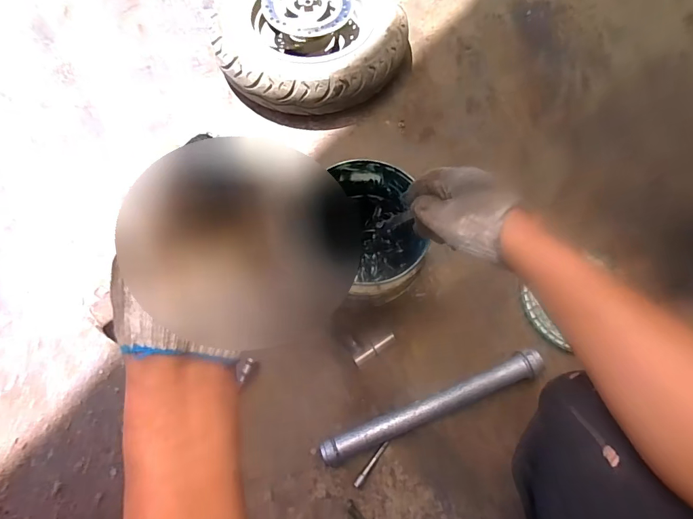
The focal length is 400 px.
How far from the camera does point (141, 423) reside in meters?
0.243

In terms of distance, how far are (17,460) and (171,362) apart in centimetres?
58.8

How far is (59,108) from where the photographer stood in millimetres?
880

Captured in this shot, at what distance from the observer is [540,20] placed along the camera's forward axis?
3.301ft

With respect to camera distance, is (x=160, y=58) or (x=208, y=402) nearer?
(x=208, y=402)

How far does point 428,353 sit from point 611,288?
15.78 inches

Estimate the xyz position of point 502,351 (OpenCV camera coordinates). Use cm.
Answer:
(26.9, 15.8, 69.2)

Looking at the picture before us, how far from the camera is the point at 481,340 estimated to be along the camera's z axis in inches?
27.79

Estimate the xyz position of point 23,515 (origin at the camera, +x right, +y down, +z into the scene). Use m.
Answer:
(-0.469, 0.372, 0.584)

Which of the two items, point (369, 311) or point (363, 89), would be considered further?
point (363, 89)

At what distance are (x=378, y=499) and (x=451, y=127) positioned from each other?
0.720 metres

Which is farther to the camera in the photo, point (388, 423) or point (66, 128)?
point (66, 128)

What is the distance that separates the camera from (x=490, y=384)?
628mm

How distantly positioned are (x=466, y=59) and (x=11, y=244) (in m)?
1.026

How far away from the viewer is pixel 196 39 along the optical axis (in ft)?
3.097

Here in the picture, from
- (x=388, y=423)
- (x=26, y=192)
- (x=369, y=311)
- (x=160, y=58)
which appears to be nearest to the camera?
(x=388, y=423)

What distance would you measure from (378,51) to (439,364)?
617 mm

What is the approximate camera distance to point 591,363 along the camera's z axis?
12.56 inches

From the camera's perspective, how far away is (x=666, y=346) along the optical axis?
291 millimetres

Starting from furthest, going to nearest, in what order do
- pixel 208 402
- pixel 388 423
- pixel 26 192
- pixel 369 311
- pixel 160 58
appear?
pixel 160 58 → pixel 26 192 → pixel 369 311 → pixel 388 423 → pixel 208 402

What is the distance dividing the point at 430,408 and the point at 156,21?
1.063 meters

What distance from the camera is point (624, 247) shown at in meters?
0.861

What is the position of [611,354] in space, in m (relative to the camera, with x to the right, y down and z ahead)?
(0.202, 0.073, 0.307)
